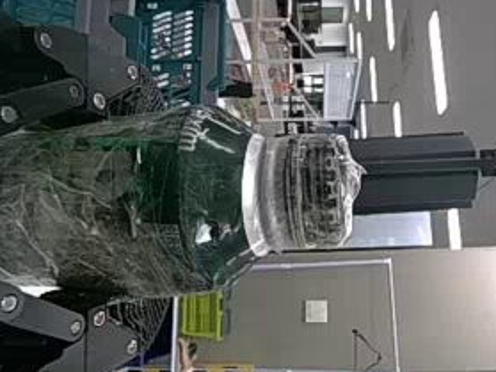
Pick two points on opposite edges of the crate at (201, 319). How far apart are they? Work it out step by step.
Real size ≈ 20.8 cm
Edges: (182, 316), (223, 316)
Size in the image = 223 - 182 = 41 px
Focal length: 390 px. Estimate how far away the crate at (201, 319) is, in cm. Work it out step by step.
Distance = focal length × real size / size in the image = 390 × 20.8 / 41 = 197.9 cm
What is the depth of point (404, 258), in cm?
223.3
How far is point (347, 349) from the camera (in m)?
2.155
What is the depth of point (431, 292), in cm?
218.8
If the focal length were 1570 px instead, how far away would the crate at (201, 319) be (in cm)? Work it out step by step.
Distance = focal length × real size / size in the image = 1570 × 20.8 / 41 = 796.5 cm
